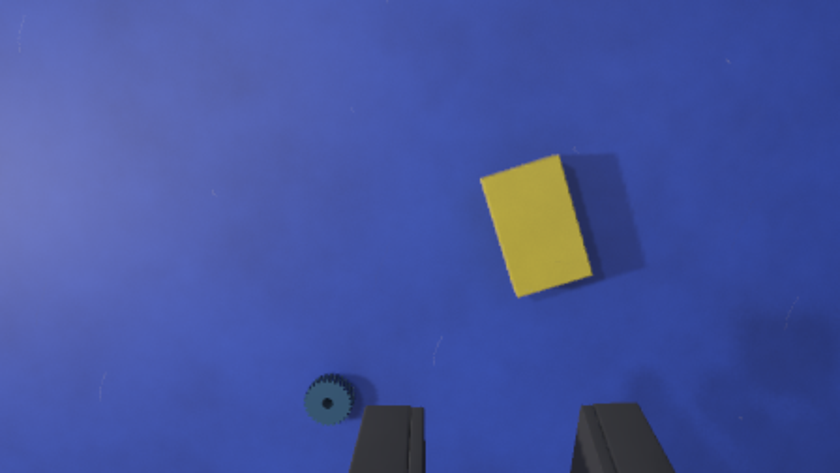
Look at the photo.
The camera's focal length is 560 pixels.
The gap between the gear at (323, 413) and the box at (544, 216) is 0.103 m.
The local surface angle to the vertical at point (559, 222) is 90 degrees.
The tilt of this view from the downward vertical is 8 degrees.
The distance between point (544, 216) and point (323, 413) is 0.157 m.
